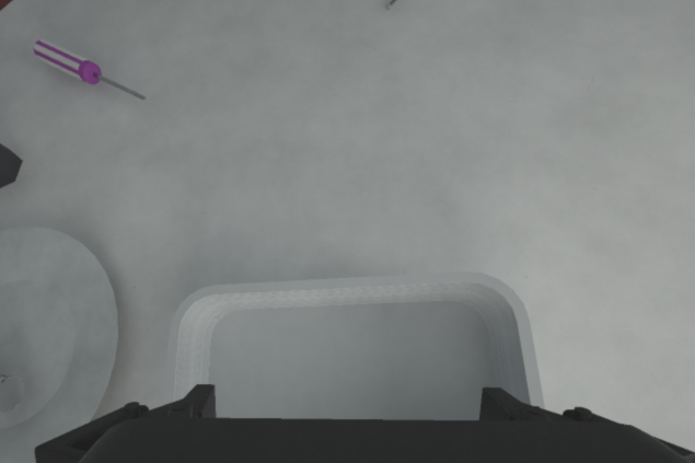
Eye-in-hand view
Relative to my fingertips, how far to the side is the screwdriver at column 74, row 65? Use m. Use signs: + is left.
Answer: 0.231
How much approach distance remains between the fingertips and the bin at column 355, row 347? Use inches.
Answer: 4.6
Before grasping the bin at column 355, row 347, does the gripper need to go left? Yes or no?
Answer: No
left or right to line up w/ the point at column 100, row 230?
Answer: left
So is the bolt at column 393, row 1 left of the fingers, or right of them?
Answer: right
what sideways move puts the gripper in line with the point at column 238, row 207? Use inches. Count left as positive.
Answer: 2.7
